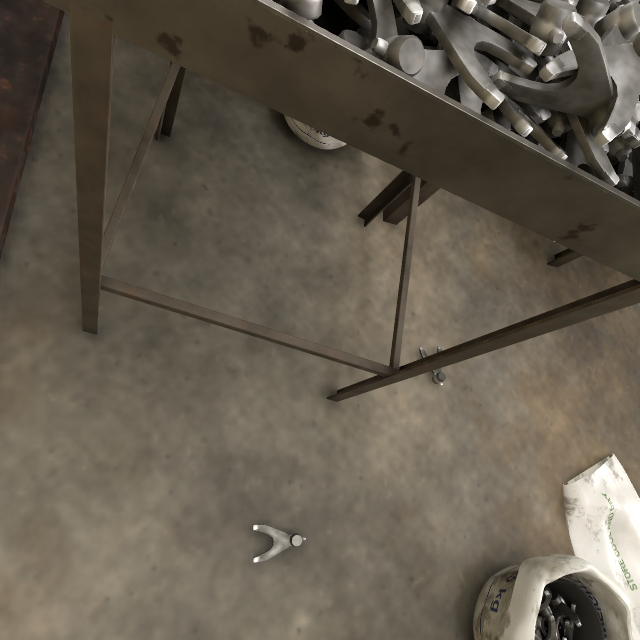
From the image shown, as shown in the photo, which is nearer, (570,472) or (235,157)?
(235,157)

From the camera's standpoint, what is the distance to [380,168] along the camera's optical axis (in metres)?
1.114

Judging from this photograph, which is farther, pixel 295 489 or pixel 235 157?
pixel 235 157

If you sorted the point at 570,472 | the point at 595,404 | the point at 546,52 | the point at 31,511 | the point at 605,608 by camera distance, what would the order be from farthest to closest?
the point at 595,404
the point at 570,472
the point at 605,608
the point at 31,511
the point at 546,52

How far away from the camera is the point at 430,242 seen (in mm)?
1111

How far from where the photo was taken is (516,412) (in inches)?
42.13

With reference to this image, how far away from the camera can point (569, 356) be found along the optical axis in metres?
1.189

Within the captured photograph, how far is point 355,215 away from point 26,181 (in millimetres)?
601

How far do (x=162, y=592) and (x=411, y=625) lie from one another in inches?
16.66

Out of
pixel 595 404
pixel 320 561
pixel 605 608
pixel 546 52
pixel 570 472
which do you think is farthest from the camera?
pixel 595 404

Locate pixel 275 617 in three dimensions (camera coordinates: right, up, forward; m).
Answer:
(-0.068, -0.455, 0.756)

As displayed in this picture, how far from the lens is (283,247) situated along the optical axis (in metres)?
0.951

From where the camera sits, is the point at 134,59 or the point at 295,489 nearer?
the point at 295,489

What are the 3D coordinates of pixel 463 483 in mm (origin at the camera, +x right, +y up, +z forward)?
(279, -318, 963)

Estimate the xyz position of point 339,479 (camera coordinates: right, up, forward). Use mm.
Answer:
(34, -278, 862)

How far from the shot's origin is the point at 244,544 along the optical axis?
768mm

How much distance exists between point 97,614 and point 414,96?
74.4cm

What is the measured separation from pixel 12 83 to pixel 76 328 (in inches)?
16.17

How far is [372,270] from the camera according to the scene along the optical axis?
102.2 cm

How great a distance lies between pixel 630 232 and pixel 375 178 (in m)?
0.818

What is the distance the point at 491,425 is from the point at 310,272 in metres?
0.494

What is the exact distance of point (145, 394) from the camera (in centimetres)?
77.2

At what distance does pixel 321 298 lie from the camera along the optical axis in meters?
0.953
